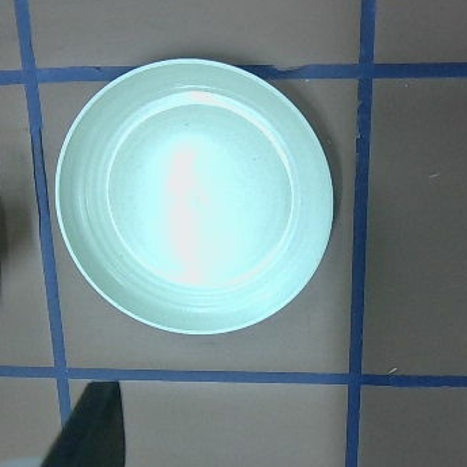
Am I right that the plate is wider than 0.4 metres? (Y/N)
N.
